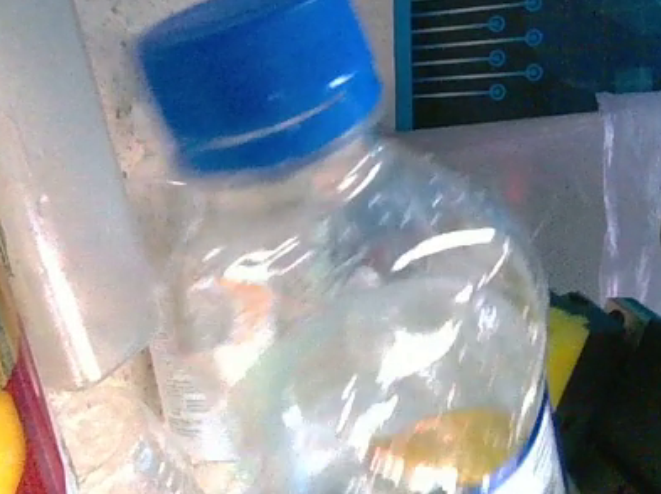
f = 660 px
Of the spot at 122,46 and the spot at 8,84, the spot at 8,84 is higher.
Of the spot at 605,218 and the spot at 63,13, the spot at 605,218 is higher.
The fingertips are 8.2 inches off the work surface.
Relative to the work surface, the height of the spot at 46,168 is 2.2 inches.
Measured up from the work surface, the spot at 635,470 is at 9.5 inches.
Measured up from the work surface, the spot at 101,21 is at 0.0 inches.
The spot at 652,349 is 9.7 inches above the work surface.
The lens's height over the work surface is 9.7 inches.
